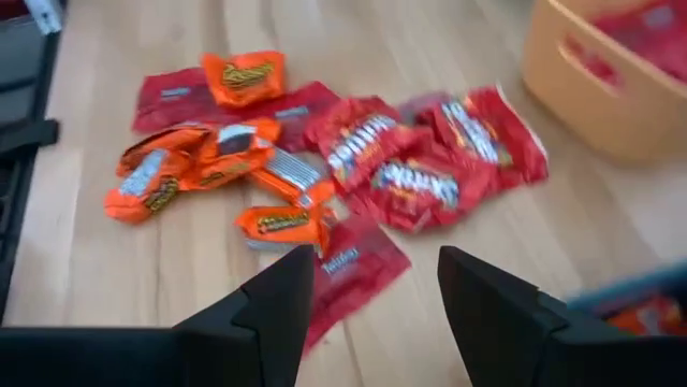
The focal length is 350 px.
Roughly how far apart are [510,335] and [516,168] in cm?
19.0

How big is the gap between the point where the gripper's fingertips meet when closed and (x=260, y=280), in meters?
0.043

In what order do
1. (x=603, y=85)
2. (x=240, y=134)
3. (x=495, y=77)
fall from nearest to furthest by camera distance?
1. (x=603, y=85)
2. (x=240, y=134)
3. (x=495, y=77)

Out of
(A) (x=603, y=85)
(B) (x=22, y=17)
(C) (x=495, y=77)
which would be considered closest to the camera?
(A) (x=603, y=85)

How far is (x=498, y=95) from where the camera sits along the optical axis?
0.864ft

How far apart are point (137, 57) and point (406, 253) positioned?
332 mm

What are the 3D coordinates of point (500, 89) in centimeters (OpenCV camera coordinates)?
(12.0, -8.1, 26.6)

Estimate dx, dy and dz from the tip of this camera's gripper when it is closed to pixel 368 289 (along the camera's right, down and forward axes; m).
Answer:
(0.004, 0.039, 0.106)

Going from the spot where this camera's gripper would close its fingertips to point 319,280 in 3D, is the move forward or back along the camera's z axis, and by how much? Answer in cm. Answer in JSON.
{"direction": "forward", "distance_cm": 10.9}

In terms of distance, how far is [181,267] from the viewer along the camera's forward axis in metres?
0.242

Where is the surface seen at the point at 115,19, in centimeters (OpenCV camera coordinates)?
(-25.7, -19.7, 38.7)

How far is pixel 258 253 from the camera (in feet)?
0.784

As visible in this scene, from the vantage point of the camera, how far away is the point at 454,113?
25.4 cm

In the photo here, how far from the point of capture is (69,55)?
368mm

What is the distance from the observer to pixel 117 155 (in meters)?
0.296

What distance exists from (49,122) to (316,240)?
0.282 meters

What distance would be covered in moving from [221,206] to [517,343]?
23.1 centimetres

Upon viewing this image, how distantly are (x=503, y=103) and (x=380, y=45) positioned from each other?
4.78 inches

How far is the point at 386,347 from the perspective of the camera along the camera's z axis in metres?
0.202

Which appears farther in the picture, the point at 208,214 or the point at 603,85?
the point at 208,214

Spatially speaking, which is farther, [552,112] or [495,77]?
[495,77]

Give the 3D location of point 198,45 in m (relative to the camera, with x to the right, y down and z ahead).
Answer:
(-0.147, -0.150, 0.348)

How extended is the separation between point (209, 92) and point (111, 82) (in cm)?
12.4

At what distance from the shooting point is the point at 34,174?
29.8 cm

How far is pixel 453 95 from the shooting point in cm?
27.7

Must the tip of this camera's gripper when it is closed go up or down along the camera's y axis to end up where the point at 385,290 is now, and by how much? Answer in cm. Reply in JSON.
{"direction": "down", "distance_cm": 4.0}

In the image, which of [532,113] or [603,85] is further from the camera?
[532,113]
